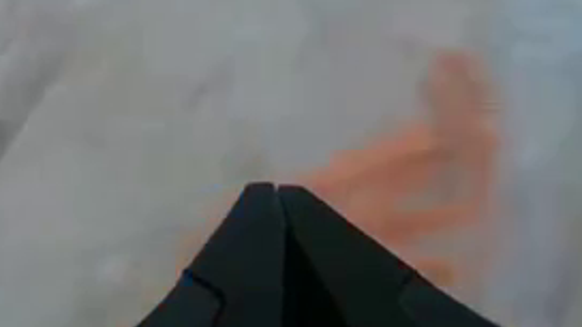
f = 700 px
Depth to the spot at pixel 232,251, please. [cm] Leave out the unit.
7.9
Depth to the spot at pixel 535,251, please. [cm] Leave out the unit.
15.2
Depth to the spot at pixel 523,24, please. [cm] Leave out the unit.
16.6
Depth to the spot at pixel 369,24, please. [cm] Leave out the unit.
16.2
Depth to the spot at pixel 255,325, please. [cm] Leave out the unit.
6.4
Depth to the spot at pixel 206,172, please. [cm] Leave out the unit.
14.8
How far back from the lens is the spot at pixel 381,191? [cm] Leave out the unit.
15.1
